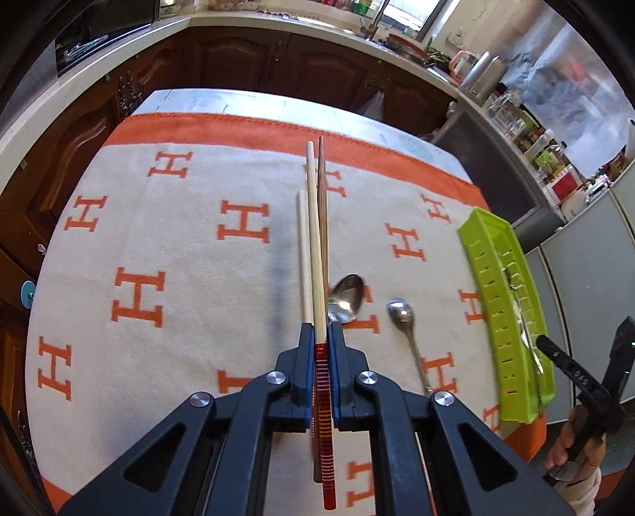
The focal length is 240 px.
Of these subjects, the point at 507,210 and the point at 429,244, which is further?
the point at 507,210

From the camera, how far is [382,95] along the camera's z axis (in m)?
0.756

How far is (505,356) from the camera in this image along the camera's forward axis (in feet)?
0.699

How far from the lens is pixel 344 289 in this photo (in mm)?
200

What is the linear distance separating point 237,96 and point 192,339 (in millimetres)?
373

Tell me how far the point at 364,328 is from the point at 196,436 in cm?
16.6

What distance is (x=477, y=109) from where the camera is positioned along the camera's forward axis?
0.654 metres

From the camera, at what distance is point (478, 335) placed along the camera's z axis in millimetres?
237

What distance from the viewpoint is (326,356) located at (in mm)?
99

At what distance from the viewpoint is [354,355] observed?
3.61 inches

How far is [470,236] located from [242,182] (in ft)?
0.981

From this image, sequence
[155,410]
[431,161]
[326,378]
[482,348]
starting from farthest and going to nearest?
[431,161], [482,348], [155,410], [326,378]

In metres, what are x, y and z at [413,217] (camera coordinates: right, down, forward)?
(0.124, -0.065, 0.288)

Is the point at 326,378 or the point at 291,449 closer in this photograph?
the point at 326,378

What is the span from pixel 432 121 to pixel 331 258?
3.497ft

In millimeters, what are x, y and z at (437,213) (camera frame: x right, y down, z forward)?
(175, -80, 314)

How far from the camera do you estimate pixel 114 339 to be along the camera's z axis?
0.416ft
